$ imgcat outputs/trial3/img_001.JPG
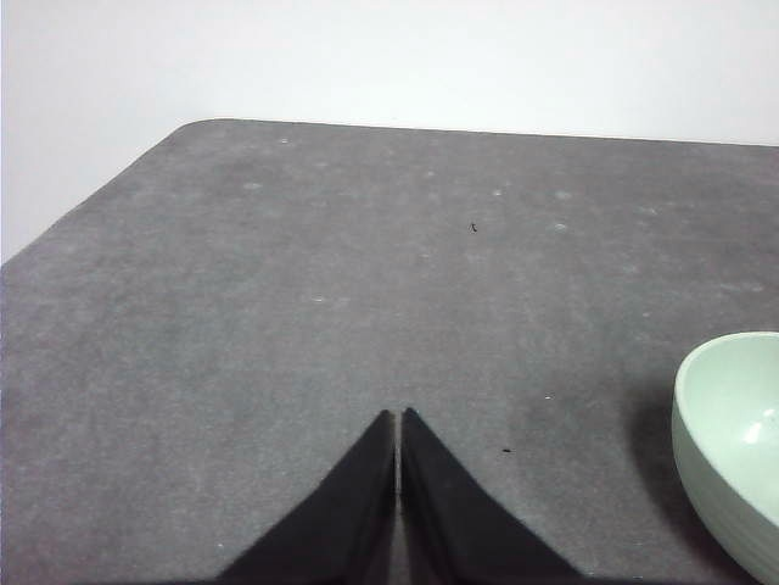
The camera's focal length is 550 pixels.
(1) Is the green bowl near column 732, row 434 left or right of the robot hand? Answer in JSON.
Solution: {"value": "right"}
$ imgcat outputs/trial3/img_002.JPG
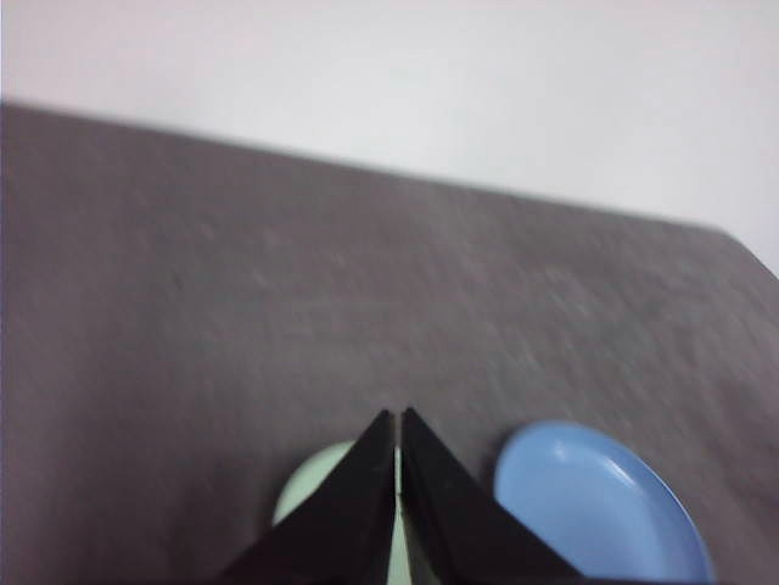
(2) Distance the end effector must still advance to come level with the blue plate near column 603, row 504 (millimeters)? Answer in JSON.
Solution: {"value_mm": 294}
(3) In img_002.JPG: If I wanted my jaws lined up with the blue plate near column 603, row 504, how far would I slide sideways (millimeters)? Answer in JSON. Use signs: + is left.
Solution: {"left_mm": -181}
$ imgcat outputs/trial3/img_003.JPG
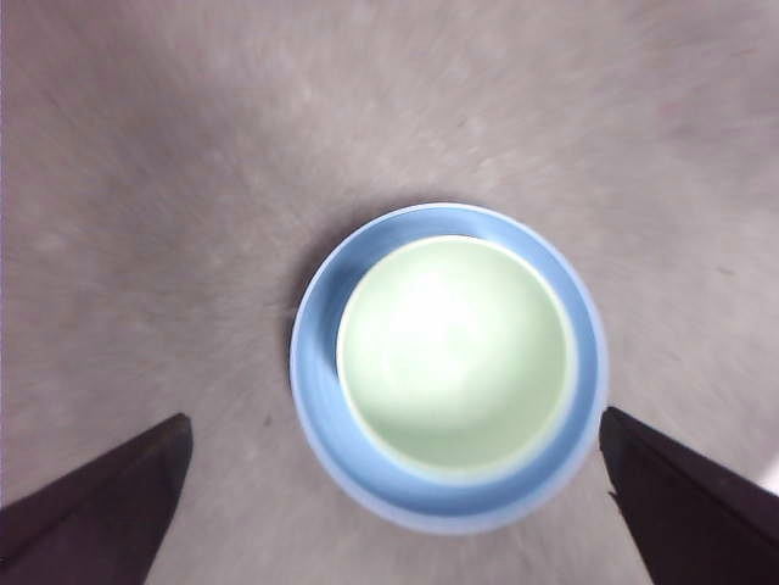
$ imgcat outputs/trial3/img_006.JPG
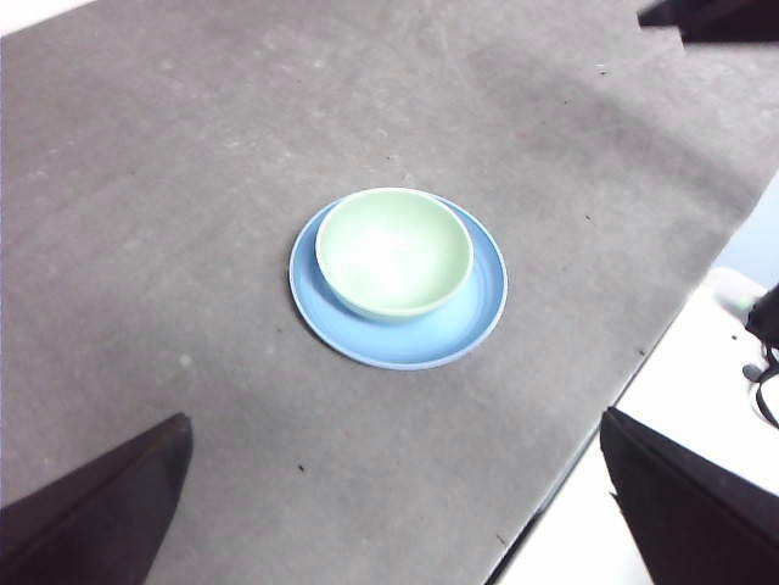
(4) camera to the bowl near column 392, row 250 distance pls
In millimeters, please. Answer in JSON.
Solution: {"value_mm": 537}
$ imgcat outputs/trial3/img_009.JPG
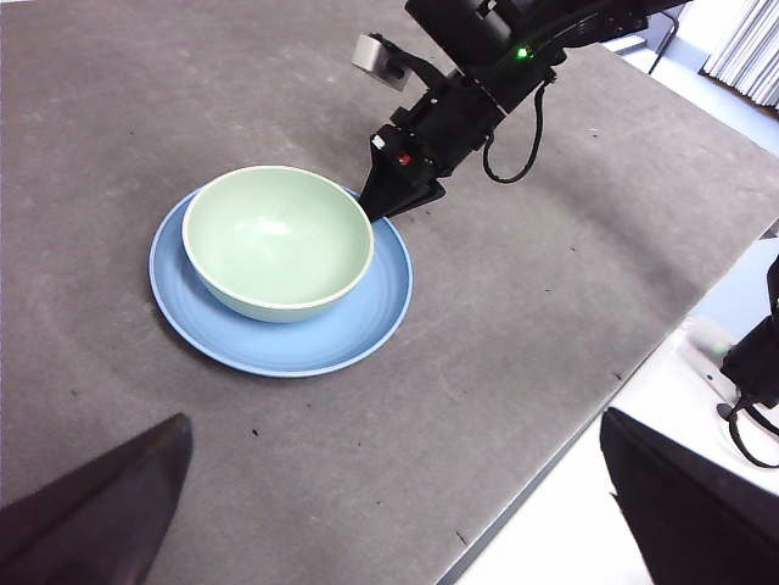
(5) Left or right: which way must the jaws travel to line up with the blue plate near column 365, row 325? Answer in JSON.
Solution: {"value": "left"}
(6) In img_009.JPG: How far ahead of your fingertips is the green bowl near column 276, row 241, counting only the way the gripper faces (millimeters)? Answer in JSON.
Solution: {"value_mm": 358}
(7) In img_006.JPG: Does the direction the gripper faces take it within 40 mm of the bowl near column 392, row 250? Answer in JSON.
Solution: {"value": false}
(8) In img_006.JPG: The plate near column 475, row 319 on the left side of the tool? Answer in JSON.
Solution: {"value": false}
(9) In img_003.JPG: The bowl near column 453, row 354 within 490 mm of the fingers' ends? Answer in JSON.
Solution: {"value": true}
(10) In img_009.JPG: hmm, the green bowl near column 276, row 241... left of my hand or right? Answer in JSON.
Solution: {"value": "left"}
